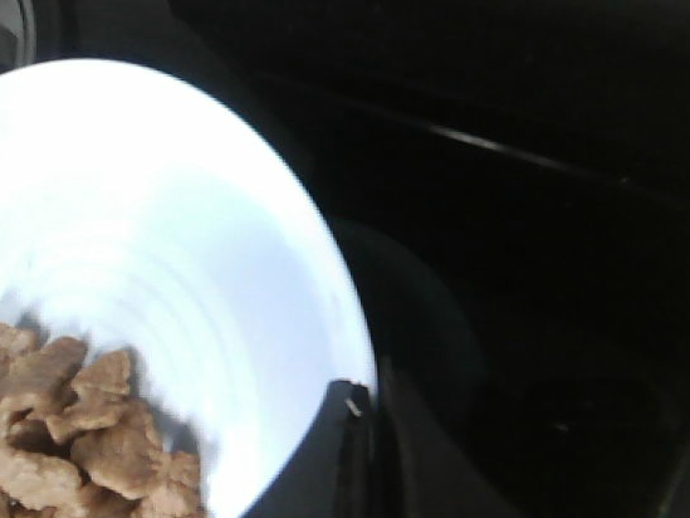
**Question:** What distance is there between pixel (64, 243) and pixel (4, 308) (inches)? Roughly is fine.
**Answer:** About 1 inch

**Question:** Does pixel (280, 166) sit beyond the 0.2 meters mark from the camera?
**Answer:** No

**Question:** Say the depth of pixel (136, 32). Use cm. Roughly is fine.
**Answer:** About 25 centimeters

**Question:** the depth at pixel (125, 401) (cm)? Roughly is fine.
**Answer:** About 15 centimeters

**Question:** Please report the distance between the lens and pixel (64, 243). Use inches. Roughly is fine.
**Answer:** About 7 inches

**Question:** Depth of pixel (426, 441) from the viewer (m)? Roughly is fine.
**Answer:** About 0.09 meters

